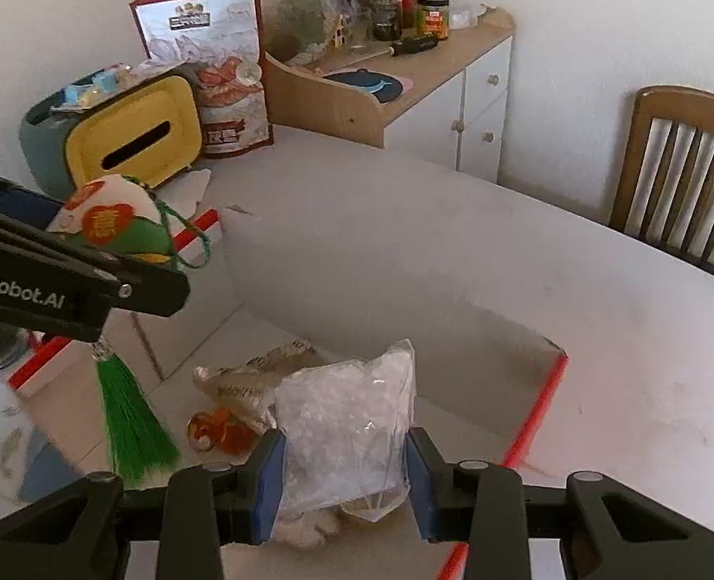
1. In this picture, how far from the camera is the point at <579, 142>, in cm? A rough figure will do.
Roughly 109 cm.
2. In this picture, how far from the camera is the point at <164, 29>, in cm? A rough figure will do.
Roughly 56 cm.
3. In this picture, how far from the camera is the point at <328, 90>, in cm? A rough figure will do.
Roughly 66 cm.
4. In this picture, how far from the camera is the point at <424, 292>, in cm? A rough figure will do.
Roughly 32 cm.
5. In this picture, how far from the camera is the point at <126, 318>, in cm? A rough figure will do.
Roughly 35 cm.
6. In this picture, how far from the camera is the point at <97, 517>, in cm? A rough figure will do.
Roughly 7 cm.
